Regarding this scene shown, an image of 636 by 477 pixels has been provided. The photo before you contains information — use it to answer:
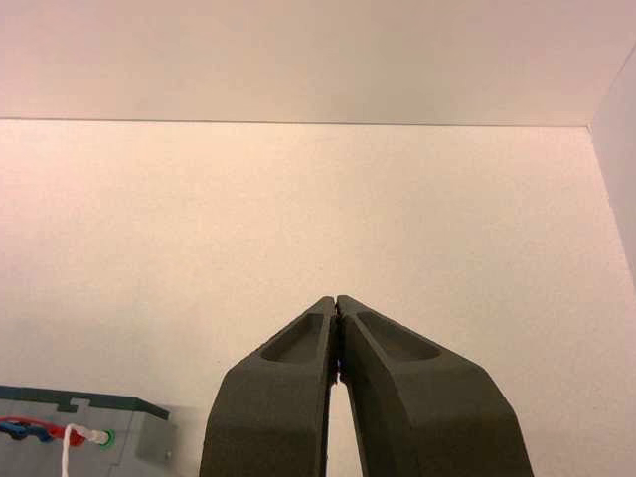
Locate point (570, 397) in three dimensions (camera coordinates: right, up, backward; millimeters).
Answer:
(229, -144, -384)

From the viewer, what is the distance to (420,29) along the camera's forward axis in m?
0.432

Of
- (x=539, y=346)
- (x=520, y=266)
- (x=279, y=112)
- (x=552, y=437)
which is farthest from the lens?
(x=279, y=112)

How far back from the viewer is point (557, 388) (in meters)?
0.388

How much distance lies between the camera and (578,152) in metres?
0.509

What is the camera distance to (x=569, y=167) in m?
0.501

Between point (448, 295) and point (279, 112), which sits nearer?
point (448, 295)

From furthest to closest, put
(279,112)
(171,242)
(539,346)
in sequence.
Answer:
(279,112)
(171,242)
(539,346)

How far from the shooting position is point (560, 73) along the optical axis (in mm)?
455

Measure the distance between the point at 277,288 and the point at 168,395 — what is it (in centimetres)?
15.1

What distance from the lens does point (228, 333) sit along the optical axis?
43.8cm

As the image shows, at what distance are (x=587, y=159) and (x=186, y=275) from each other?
1.608 ft

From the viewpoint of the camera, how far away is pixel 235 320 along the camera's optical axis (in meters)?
0.445

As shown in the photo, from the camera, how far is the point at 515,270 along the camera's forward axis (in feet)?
1.468

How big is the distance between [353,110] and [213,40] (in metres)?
0.186

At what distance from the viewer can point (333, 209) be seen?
0.505 metres

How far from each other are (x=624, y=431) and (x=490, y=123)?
0.355 metres

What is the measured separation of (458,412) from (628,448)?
40.6cm

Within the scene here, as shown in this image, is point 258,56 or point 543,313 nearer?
point 543,313

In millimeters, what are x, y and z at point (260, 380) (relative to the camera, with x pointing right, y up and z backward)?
(-11, -27, -80)

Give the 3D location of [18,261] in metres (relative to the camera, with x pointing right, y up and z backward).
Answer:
(-0.360, -0.028, -0.499)

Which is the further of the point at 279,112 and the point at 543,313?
the point at 279,112

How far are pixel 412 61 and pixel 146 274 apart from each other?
1.257 ft
